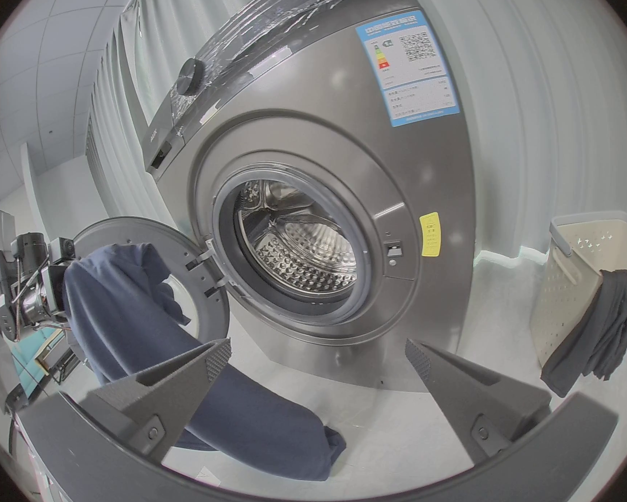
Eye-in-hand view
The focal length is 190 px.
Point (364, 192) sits 206 millimeters from the camera.
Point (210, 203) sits 332 millimeters from the camera.
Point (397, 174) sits 174 millimeters from the camera.
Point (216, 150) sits 255 millimeters from the camera.
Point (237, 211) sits 382 millimeters from the camera.
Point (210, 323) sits 410 millimeters from the camera.
